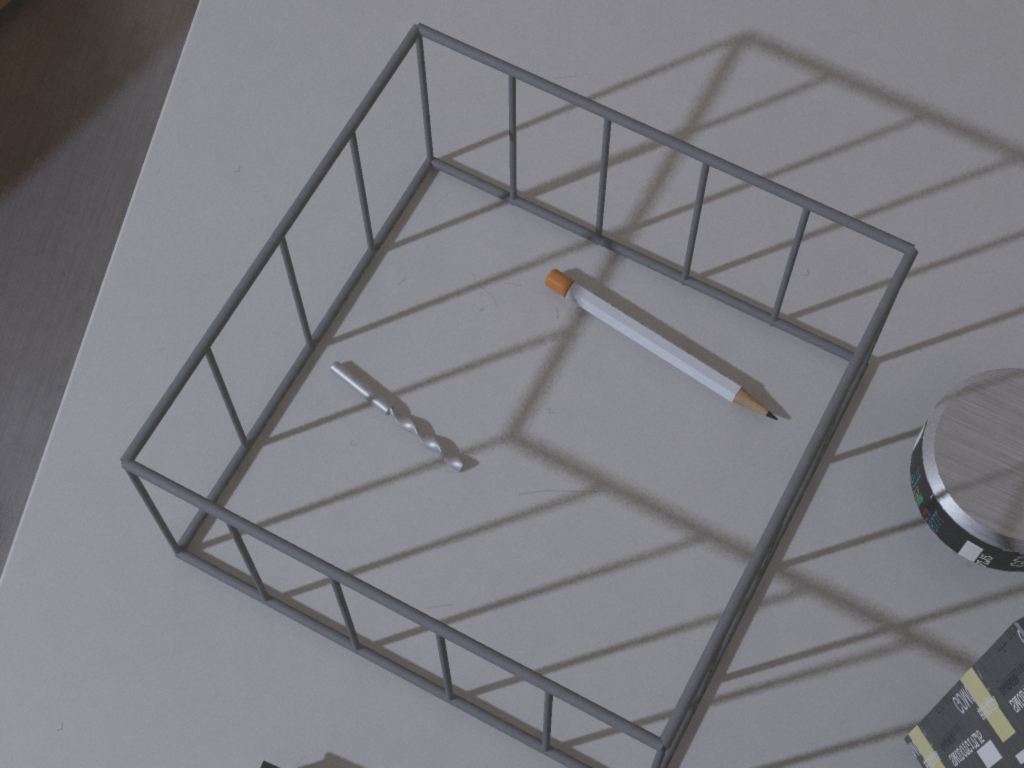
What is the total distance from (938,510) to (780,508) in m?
0.12

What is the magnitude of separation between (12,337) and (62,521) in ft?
3.16

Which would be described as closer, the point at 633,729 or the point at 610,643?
the point at 633,729

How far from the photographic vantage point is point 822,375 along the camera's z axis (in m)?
0.79

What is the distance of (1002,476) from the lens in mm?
729

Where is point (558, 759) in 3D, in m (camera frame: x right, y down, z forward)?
(0.019, 0.156, 0.712)

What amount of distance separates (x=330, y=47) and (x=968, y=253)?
329 mm

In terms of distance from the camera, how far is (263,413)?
0.78 meters

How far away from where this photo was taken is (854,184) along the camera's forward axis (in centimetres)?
82.7

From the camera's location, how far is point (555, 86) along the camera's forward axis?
0.72 metres

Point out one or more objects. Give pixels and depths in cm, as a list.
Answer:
- pencil [653, 341]: 78.4 cm

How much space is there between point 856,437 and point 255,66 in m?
0.35

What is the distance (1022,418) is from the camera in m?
0.74

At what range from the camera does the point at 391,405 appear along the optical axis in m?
0.78

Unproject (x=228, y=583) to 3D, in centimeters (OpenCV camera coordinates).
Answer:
(-12.3, 8.6, 74.4)

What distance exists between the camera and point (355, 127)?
71.0cm

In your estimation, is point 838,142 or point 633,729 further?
point 838,142

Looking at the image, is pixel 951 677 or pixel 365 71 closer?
pixel 951 677
